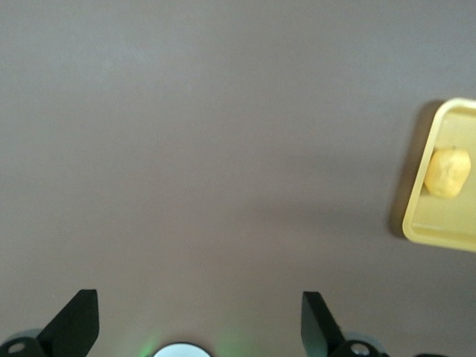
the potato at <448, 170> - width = 6 centimeters.
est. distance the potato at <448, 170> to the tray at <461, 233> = 14 centimeters.
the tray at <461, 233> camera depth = 64 centimeters.
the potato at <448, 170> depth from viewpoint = 59 centimeters.
